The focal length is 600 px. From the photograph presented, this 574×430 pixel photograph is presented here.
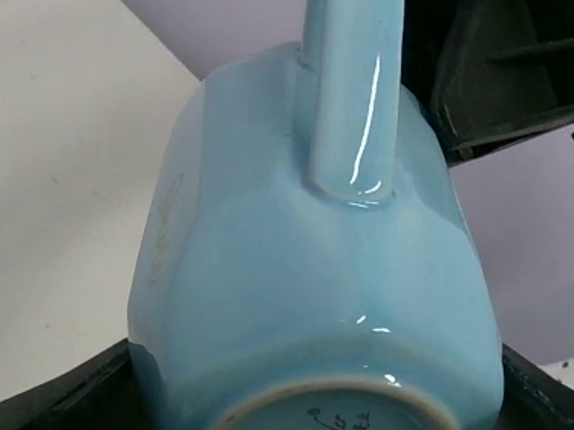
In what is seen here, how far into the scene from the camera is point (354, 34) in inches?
4.31

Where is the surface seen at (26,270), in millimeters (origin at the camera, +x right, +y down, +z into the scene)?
(-193, 42, 463)

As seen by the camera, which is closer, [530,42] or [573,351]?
[530,42]

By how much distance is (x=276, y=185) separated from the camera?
0.11 meters

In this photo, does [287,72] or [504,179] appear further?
[504,179]

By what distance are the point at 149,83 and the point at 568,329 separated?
0.63 m

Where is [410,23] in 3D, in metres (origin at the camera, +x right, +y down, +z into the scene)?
(0.045, -0.068, 0.217)

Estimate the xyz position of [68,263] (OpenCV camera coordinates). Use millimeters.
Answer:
(-172, 40, 490)

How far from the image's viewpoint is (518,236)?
2.501 feet

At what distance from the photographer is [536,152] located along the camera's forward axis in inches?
27.92

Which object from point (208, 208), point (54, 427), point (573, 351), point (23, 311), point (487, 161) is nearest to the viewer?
point (54, 427)

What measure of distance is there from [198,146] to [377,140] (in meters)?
0.05

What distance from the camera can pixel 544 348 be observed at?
0.82 metres

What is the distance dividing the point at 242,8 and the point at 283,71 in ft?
2.16

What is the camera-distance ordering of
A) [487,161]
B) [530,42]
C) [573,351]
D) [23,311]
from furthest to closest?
[573,351] → [487,161] → [23,311] → [530,42]

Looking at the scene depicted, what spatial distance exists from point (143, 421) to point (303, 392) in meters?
0.05

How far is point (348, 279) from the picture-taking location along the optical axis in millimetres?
94

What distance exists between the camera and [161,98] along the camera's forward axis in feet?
2.30

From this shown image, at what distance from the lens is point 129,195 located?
57.7 centimetres

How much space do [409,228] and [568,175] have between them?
2.246 feet

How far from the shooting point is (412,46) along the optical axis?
0.21 m

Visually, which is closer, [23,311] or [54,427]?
[54,427]
